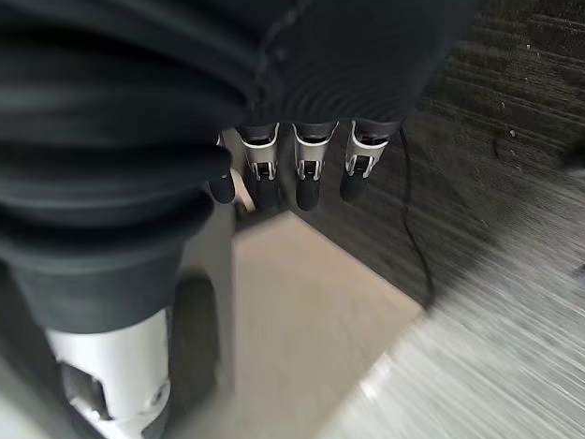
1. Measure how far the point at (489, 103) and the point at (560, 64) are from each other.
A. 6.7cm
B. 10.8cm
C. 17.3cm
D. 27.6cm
B. 10.8cm
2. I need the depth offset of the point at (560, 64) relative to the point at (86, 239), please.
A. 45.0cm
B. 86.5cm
A. 45.0cm
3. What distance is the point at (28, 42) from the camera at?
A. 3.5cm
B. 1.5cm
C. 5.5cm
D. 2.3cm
A. 3.5cm
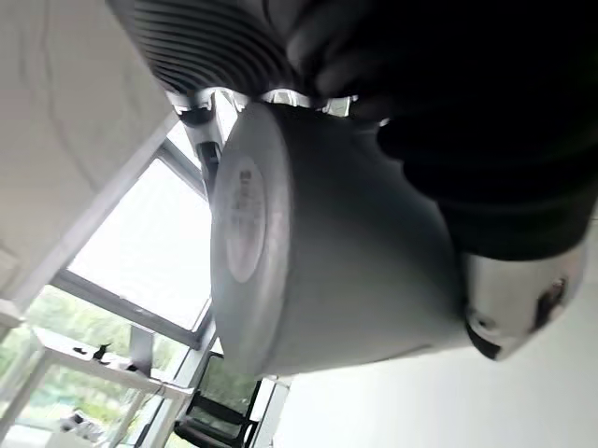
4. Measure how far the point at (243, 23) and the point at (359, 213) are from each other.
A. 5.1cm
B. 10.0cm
A. 5.1cm
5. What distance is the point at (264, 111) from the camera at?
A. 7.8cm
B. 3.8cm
A. 7.8cm
